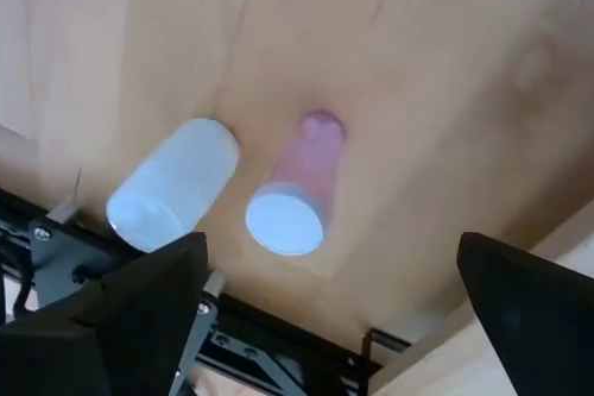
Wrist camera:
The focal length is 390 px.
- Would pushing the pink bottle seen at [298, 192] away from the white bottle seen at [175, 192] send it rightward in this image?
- yes
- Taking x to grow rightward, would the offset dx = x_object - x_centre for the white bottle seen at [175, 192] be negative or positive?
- negative
